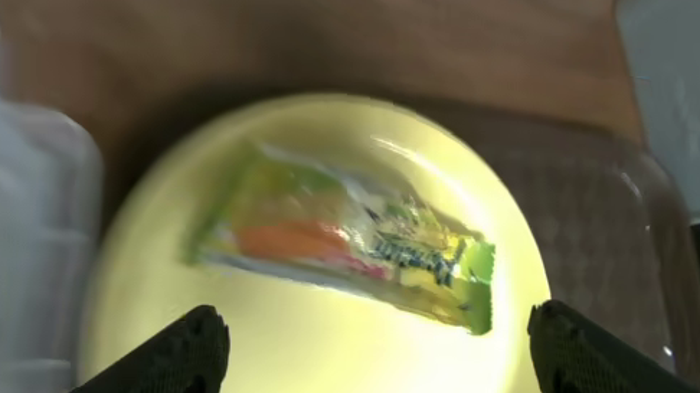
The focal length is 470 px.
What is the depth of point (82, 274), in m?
0.17
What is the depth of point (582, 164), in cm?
26.8
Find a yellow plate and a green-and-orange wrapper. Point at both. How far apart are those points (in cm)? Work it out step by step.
Yellow plate: at (327, 350), depth: about 19.3 cm
Green-and-orange wrapper: at (347, 245), depth: about 19.6 cm
Difference across the image: about 4.4 cm
Depth difference = 19.6 - 19.3 = 0.3 cm
Straight-line distance = sqrt(difference across the image^2 + depth difference^2) = sqrt(4.4^2 + 0.3^2) = 4.4 cm
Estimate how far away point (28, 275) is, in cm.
16.6
